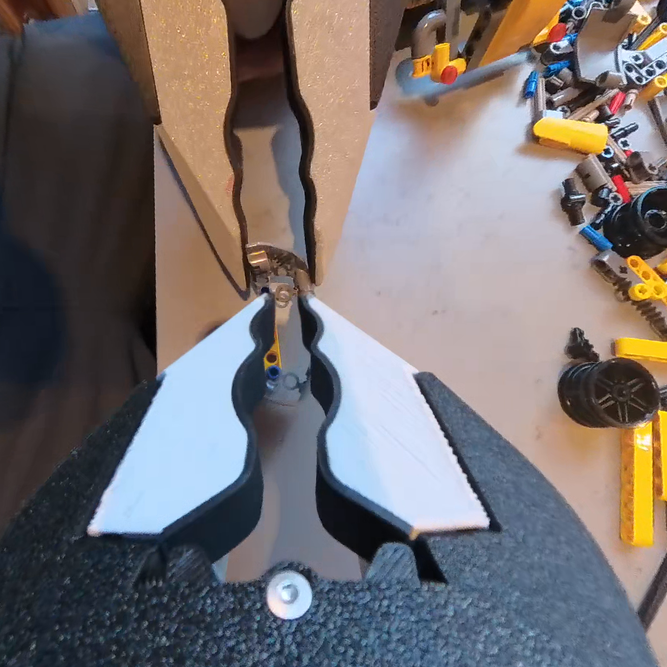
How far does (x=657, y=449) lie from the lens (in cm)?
19.7

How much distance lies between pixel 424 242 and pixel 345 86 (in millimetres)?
93

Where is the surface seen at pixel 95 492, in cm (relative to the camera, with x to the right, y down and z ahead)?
(-4.1, 2.7, 6.4)

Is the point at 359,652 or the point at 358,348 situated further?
the point at 358,348

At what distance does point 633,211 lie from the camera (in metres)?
0.21

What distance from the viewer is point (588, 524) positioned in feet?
0.62

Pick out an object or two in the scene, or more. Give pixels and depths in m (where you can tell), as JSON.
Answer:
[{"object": "pale grey connector", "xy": [286, 389], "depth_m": 0.163}, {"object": "short yellow holed beam", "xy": [272, 353]}]

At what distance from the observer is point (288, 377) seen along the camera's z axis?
0.17 meters

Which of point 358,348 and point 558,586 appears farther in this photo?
point 358,348

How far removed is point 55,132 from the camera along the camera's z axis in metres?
0.27

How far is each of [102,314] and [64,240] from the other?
0.188ft

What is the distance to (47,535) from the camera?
0.186ft

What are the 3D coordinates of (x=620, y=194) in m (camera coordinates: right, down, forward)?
(0.146, -0.072, 0.224)

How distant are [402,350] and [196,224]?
4.68 inches

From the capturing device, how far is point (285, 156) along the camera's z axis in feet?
0.68

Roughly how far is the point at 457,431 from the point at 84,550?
0.07 meters

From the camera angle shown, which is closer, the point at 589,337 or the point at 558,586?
the point at 558,586

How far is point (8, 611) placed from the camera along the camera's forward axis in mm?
48
